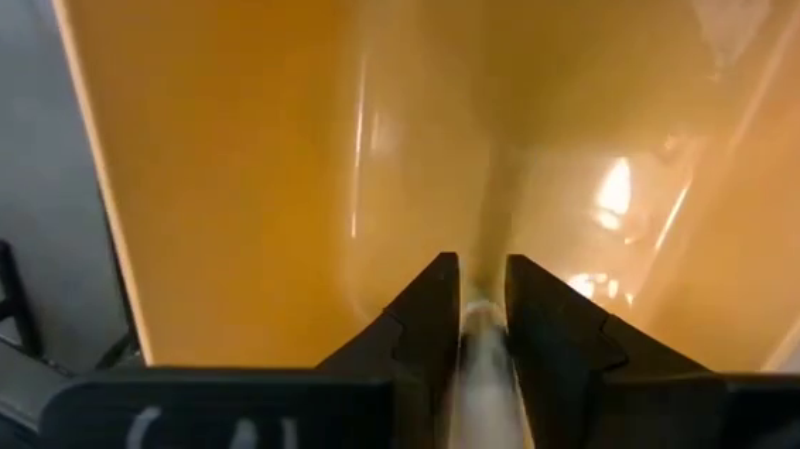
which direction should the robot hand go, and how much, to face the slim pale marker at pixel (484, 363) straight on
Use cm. left by 0.2 cm, down by 0.9 cm
